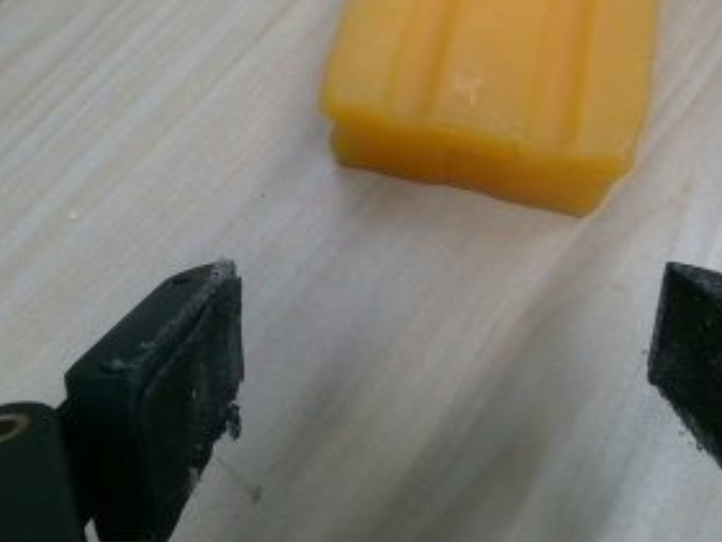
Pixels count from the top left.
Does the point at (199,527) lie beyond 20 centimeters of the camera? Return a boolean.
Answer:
False
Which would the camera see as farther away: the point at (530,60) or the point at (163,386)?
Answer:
The point at (530,60)
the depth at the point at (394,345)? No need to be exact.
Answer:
Approximately 14 centimeters
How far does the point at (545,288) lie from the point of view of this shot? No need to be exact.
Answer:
Approximately 14 centimeters
